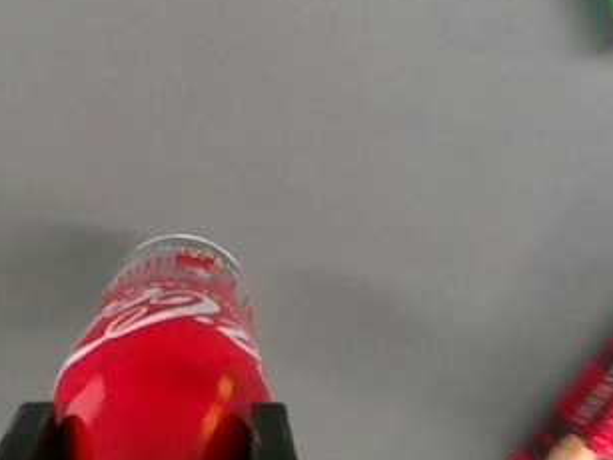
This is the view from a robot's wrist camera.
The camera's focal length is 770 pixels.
the bottle located at x=166, y=389 camera range: 0.158 m
the surface at x=492, y=225 camera range: 0.410 m
the surface at x=358, y=299 camera range: 0.412 m
the surface at x=320, y=307 camera range: 0.411 m
the surface at x=492, y=387 camera range: 0.433 m
the surface at x=128, y=219 camera range: 0.388 m
3D dist the surface at x=492, y=387 to the bottle located at x=166, y=389: 0.306 m
